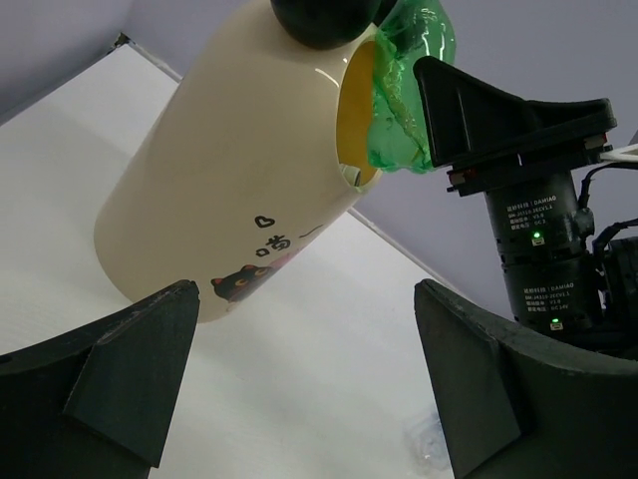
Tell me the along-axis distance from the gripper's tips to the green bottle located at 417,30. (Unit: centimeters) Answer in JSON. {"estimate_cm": 22.5}
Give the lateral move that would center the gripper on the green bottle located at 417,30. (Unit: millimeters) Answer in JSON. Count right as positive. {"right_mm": 78}
